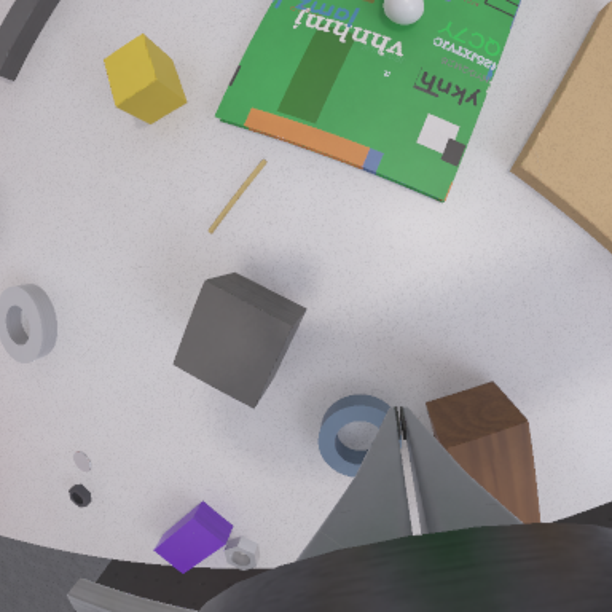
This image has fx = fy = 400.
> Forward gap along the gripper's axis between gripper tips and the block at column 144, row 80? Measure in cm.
4 cm
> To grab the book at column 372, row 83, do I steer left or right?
Left
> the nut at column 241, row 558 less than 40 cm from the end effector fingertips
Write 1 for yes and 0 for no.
1
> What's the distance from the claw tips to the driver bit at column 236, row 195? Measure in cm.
16 cm
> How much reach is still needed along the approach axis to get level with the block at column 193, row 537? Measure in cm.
7 cm
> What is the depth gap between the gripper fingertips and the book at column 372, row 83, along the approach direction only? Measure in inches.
3 in
